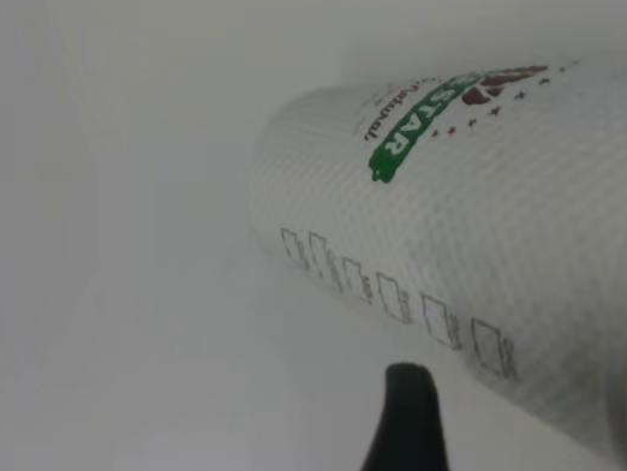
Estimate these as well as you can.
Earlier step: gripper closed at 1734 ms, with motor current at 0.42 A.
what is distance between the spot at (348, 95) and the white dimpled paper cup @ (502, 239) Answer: Looks like 3.0 in.
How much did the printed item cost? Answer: Can't tell from the photo
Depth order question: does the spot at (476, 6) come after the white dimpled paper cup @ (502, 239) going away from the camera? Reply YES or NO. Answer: YES
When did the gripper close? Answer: The gripper closed at 1734 ms.
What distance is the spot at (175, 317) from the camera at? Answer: The spot at (175, 317) sits about 13.1 in away.
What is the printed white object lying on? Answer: It is lying on a plain, pale surface.
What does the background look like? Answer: Plain, pale grey surface
